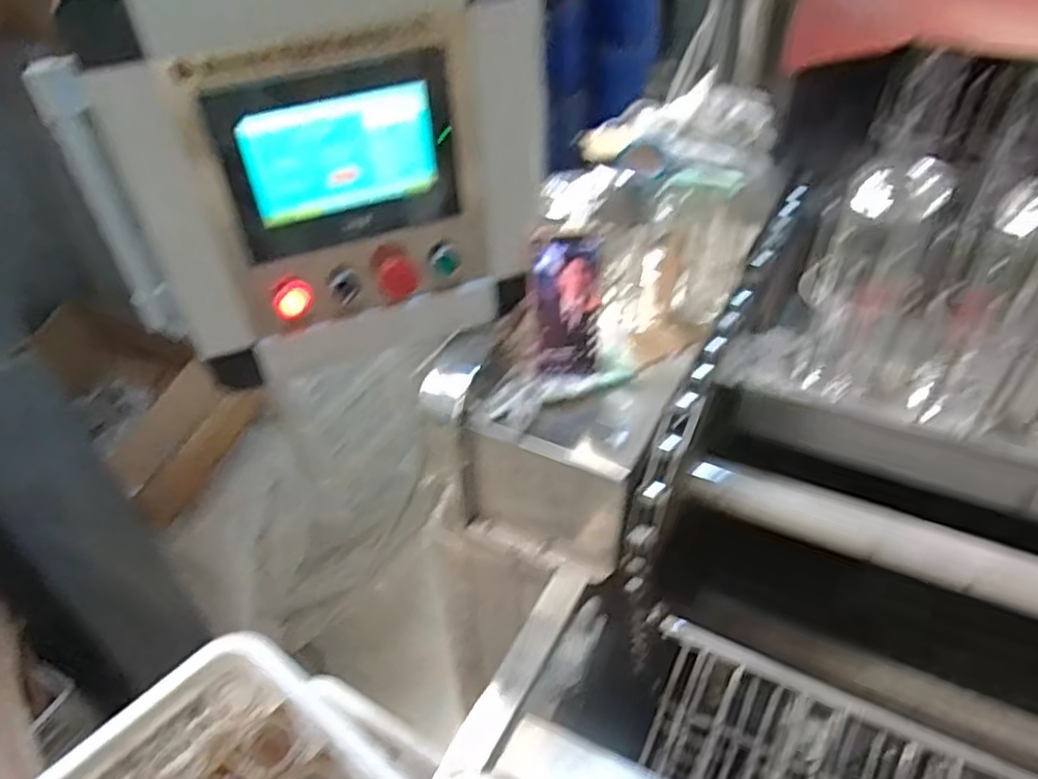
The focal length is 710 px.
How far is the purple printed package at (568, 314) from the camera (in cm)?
77.3
